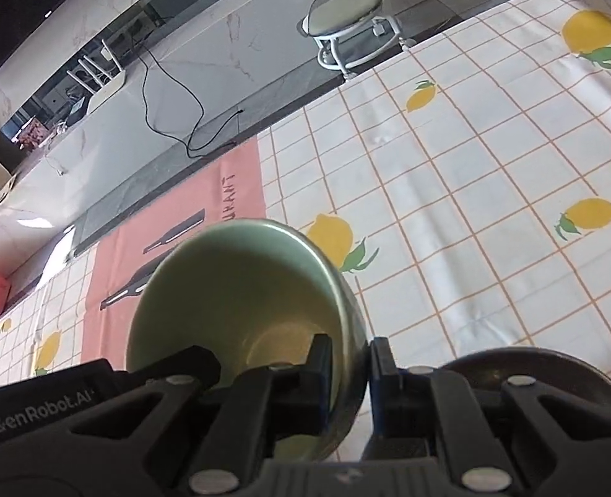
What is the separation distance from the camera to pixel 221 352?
0.575ft

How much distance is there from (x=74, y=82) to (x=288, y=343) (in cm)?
182.0

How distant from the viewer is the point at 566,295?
0.886 feet

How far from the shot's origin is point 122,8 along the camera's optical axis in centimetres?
146.1

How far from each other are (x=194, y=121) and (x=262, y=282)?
1.54 meters

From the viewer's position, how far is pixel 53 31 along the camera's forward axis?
144.5cm

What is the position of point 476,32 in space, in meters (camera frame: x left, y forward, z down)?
(-0.196, 0.477, -0.254)

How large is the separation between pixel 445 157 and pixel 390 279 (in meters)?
0.13

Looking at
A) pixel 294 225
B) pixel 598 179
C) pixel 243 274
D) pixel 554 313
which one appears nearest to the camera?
pixel 243 274

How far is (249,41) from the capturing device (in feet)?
4.63

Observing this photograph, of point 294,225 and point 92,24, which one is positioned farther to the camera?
point 92,24

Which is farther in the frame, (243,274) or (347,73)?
(347,73)

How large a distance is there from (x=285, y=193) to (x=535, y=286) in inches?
10.72

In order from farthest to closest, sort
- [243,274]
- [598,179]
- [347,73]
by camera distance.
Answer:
[347,73]
[598,179]
[243,274]

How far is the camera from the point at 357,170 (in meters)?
0.44

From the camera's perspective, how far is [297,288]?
0.16 m

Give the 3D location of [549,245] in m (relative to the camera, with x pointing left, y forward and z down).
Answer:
(-0.171, 0.295, -0.001)

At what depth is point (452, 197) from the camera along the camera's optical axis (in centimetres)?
36.5

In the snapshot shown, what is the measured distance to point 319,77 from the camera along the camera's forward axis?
1384 millimetres

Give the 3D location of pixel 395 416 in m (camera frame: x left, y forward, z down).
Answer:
(-0.018, 0.090, 0.035)

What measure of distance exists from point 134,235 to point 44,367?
228mm

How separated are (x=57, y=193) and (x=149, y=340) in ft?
5.98

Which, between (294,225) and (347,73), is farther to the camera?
(347,73)
